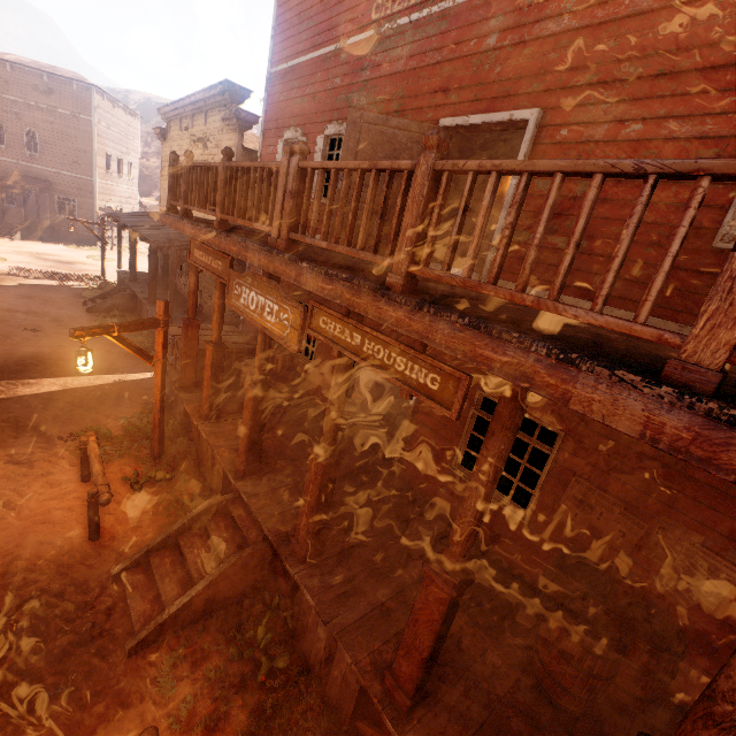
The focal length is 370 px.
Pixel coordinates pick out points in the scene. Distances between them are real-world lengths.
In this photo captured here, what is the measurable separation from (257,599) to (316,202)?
5.37 metres

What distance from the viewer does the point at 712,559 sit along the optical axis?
3.93 meters

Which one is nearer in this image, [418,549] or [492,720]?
[492,720]

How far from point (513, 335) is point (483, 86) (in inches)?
218

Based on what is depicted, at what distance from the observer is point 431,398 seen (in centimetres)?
258

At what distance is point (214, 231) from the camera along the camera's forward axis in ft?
17.3

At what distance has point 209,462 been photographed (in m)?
7.14

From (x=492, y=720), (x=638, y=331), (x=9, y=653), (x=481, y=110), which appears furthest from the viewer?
(x=481, y=110)

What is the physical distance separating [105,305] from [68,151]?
2063 cm

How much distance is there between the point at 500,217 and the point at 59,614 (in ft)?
26.1

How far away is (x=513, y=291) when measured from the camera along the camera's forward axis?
2195 mm

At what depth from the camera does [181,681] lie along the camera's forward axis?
427 centimetres

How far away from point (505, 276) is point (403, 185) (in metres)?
3.24

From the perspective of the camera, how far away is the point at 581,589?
4293mm

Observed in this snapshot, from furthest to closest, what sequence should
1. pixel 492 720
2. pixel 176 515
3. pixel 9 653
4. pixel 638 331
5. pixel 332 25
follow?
pixel 332 25 → pixel 176 515 → pixel 9 653 → pixel 492 720 → pixel 638 331

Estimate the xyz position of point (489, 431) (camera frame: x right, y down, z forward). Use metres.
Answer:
(0.93, 0.49, 2.82)

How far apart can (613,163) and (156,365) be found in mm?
7440

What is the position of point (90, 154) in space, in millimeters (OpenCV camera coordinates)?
(-20565, -15796, 27250)

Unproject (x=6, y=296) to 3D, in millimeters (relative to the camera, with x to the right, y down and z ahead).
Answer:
(-14704, -2922, 14961)

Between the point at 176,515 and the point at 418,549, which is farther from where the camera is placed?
the point at 176,515

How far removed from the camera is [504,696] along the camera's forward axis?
12.9 ft

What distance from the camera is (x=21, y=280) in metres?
17.4

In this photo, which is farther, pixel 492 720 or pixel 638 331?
pixel 492 720
